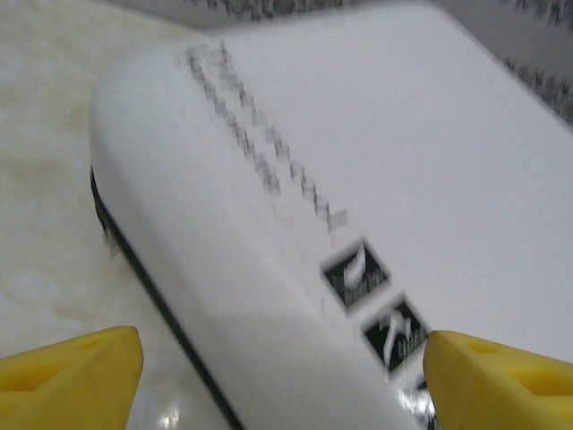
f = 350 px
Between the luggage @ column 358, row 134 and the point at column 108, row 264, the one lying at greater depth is the point at column 108, row 264.
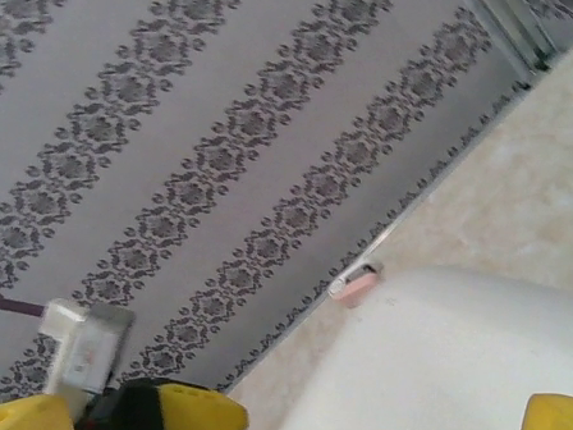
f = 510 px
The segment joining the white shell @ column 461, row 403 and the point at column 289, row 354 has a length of forty-eight centimetres.
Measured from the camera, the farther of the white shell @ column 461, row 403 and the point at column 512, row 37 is the point at column 512, row 37.
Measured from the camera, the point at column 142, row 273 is sixty-eight centimetres away.
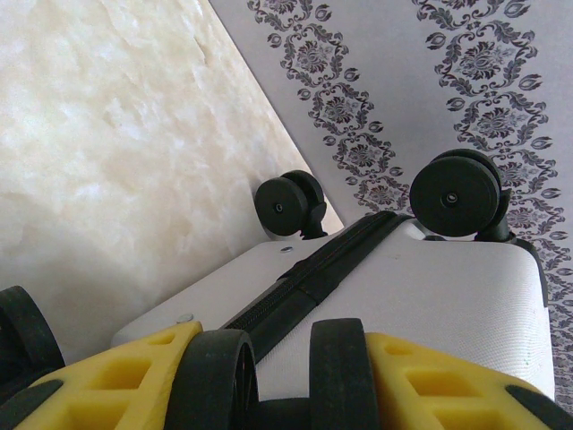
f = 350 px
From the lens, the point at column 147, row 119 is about twenty-eight centimetres away.
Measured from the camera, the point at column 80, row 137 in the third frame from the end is thirty-six centimetres away.
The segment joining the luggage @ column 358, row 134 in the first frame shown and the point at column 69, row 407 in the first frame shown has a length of sixteen centimetres.
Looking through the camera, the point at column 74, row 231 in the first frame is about thirty-two centimetres away.
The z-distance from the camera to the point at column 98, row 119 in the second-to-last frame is fifty-nine centimetres.
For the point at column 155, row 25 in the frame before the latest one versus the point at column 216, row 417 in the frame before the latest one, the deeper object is the point at column 155, row 25 in the frame before the latest one.
